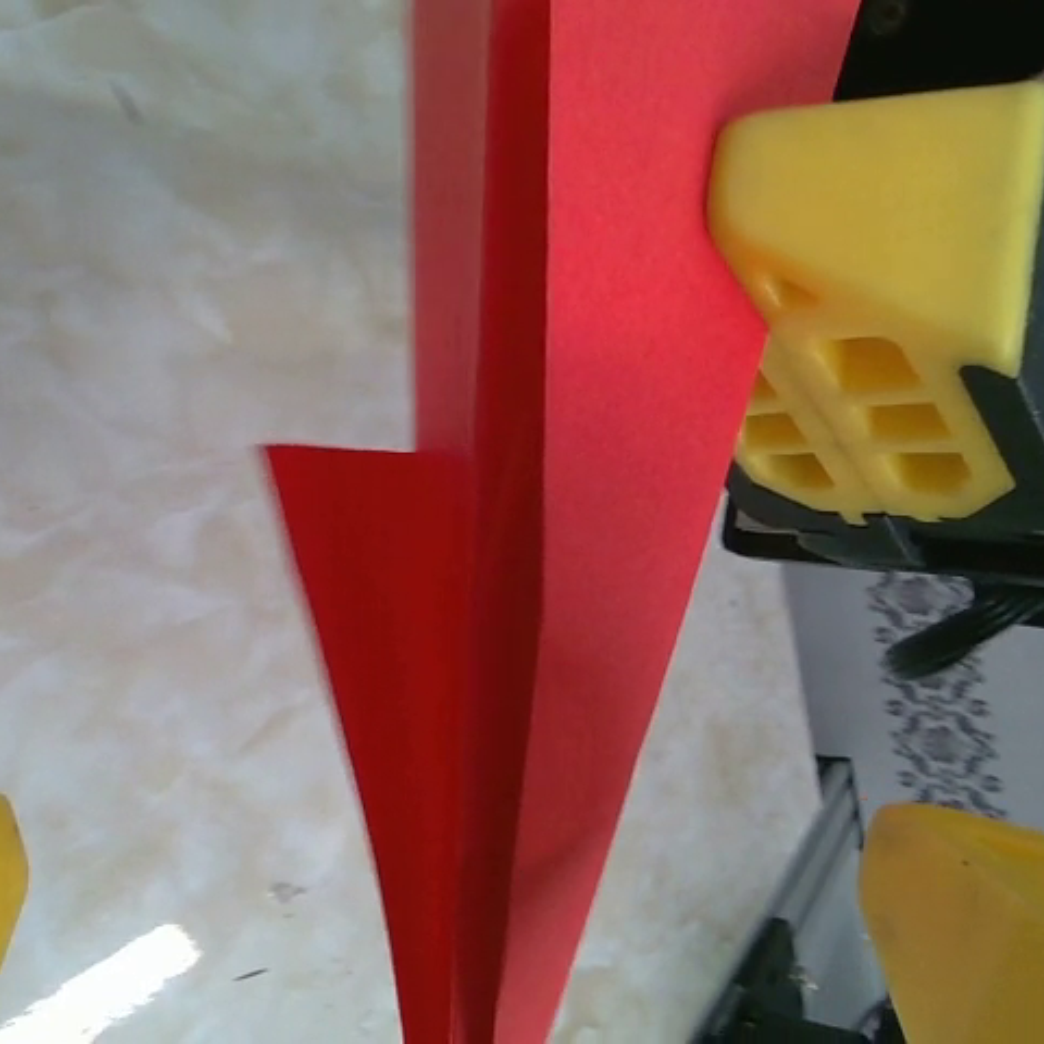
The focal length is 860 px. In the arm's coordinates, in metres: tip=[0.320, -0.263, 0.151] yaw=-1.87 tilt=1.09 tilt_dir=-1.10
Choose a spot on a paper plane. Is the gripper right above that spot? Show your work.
Paper plane: at (560, 547)
Going straight down, the gripper lands at: (443, 841)
Gap right in the image: about -0.009 m (as if seen from straight overhead; perspective puts the point's pixel right of the landing spot)
Gap up in the image: about 0.029 m
Image right, in the arm's axes = (cos(yaw), sin(yaw)) = (cos(-1.87), sin(-1.87)) = (-0.295, -0.956)
Image up, in the arm's axes = (-sin(yaw), cos(yaw)) = (0.956, -0.295)
Move = gap right * image right + gap up * image up = -0.009 * (-0.295, -0.956) + 0.029 * (0.956, -0.295) = (0.030, 0.000) m
Goal = tip + move = (0.320, -0.263) + (0.030, 0.000) = (0.350, -0.263) m
Length of the move = sqrt(0.030^2 + 0.000^2) = 0.030 m
Lined up (within 0.02 m)? 0.030 >= 0.02, so no
